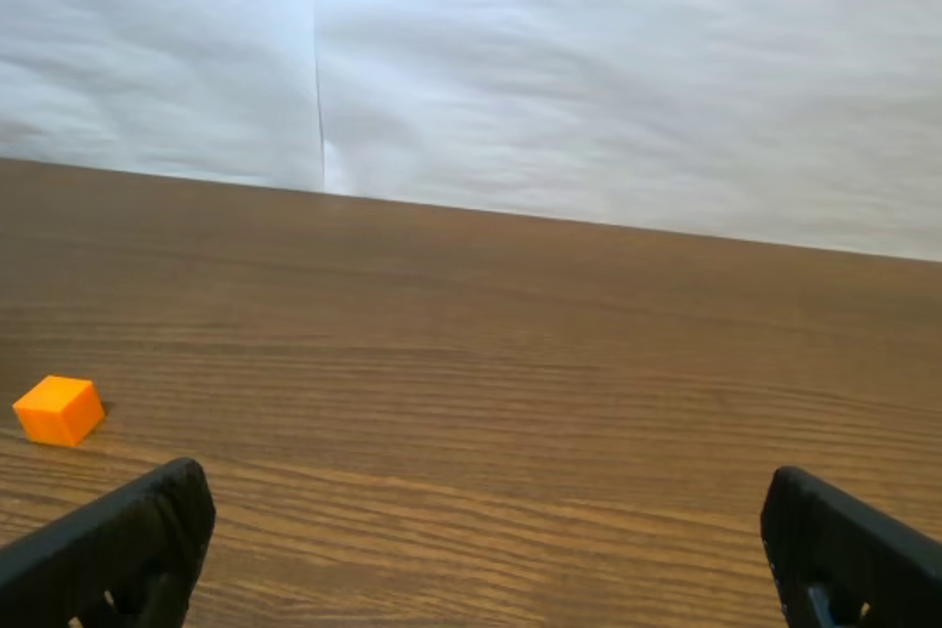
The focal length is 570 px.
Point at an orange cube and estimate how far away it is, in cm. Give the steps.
Pixel: (60, 410)
Endpoints: (36, 386), (86, 436)
Apparent size = sqrt((86 - 36)^2 + (436 - 386)^2) = 71 px
True size ≈ 3.8 cm
Depth = focal length * true size / apparent size = 570 * 3.8 / 71 = 30.5 cm
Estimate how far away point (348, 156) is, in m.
0.619
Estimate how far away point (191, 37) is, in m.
0.567
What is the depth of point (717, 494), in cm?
32.1
